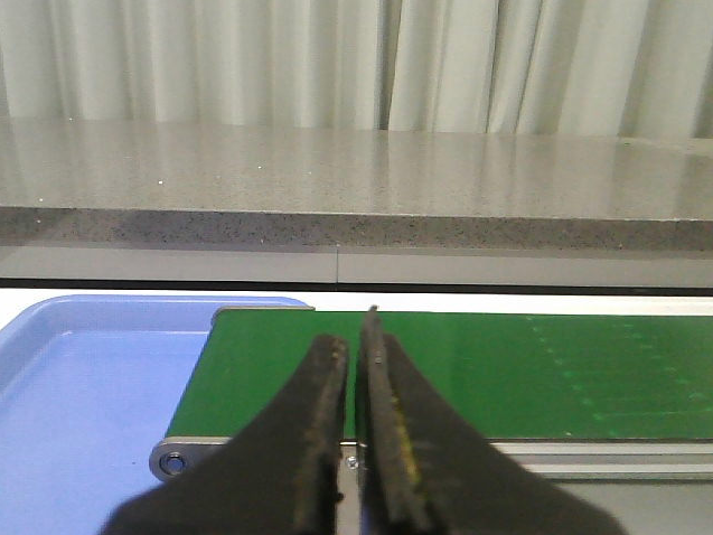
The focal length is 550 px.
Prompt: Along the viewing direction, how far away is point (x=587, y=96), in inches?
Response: 44.2 inches

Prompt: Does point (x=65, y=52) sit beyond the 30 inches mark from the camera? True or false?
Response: true

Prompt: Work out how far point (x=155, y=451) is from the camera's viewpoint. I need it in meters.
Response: 0.301 meters

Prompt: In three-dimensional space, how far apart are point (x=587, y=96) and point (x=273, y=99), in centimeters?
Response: 64.5 centimeters

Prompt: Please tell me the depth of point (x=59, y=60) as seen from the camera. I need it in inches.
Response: 41.3 inches

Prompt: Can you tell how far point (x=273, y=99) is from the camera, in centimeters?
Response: 111.8 centimeters

